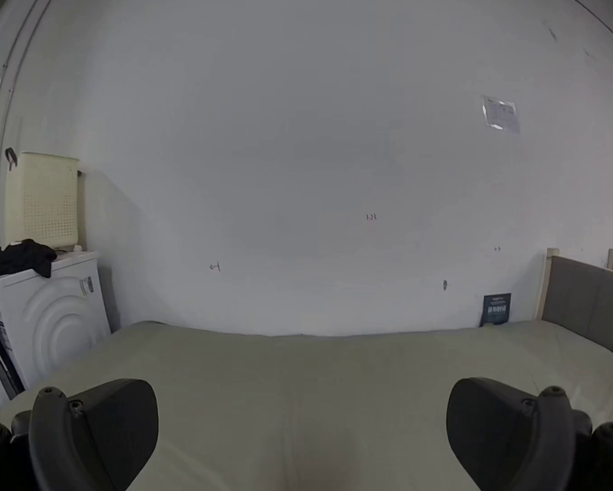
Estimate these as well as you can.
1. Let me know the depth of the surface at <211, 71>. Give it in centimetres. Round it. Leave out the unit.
94
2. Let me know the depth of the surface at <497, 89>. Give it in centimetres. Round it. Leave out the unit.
85
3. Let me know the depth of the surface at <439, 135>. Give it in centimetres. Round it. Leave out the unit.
91
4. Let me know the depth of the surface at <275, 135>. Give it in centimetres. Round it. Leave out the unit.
96
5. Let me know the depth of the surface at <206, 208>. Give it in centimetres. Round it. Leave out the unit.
102
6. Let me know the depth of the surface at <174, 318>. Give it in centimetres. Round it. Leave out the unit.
109
